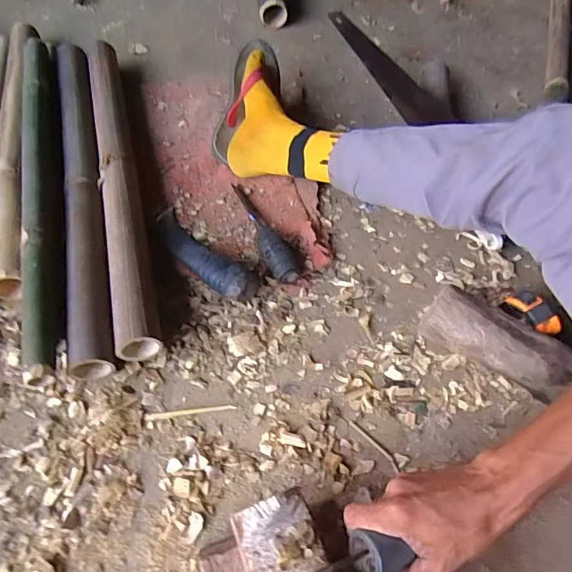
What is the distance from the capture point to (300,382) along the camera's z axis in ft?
1.750

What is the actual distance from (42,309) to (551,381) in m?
0.544

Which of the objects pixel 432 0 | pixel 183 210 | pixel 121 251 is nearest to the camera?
pixel 121 251

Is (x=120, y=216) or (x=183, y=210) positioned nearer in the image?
(x=120, y=216)

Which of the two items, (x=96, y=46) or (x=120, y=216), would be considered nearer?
(x=120, y=216)

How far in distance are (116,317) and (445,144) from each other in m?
0.411

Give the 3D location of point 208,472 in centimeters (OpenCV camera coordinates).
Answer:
(-7.9, 19.1, 47.1)

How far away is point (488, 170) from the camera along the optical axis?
1.539 feet

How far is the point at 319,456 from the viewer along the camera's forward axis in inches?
19.02

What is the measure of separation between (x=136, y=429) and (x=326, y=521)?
21.9 centimetres

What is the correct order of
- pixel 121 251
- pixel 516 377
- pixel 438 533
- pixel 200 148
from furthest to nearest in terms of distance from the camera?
pixel 200 148 → pixel 121 251 → pixel 516 377 → pixel 438 533

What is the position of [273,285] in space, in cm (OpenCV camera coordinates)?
(-1.6, -0.1, 60.0)

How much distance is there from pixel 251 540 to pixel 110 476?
178 mm

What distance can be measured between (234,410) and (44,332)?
0.716 feet

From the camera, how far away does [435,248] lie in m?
0.638

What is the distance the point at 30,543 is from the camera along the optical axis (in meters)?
0.433

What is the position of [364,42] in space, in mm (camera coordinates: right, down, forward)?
(129, -400, 749)

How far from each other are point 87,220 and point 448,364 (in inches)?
18.93

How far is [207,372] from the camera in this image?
53.6 centimetres

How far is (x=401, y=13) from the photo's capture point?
3.229 ft

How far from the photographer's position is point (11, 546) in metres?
0.432

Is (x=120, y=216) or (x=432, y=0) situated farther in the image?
(x=432, y=0)

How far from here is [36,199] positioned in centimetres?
57.3
